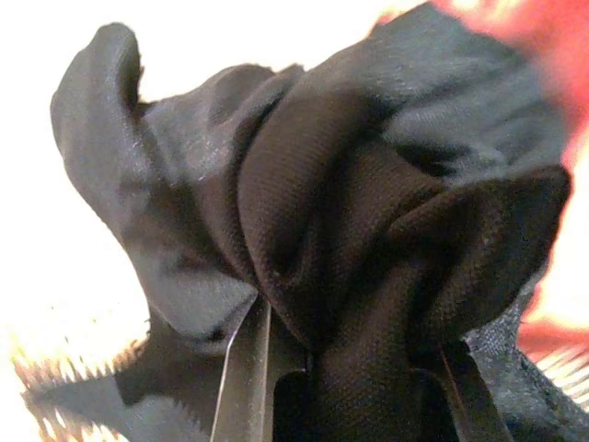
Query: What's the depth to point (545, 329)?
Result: That's 17.6 centimetres.
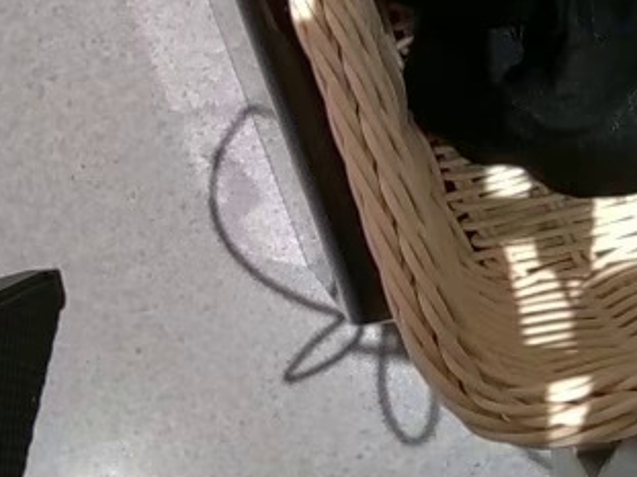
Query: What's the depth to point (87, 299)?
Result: That's 63.6 centimetres.
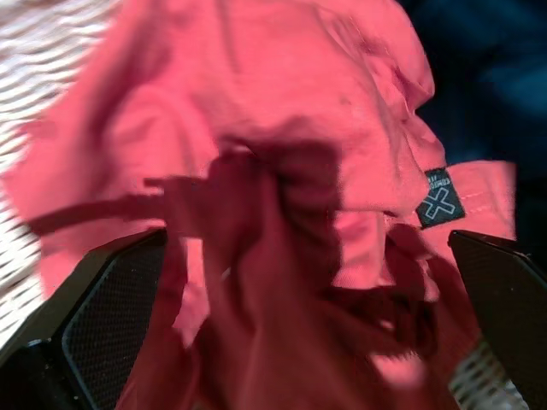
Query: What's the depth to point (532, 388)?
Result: That's 7.5 centimetres.
